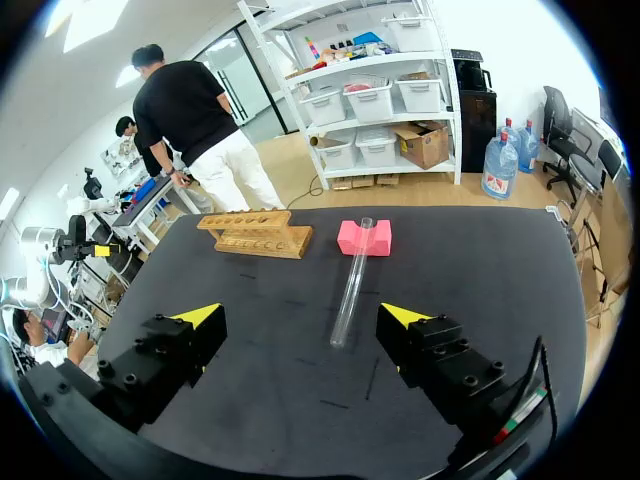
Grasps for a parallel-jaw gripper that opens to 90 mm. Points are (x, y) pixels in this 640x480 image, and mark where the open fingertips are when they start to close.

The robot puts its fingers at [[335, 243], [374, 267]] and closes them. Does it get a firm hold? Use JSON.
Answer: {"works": true}

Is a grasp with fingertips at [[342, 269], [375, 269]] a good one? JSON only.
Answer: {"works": true}

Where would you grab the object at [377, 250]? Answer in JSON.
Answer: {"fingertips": [[337, 250], [391, 258]]}

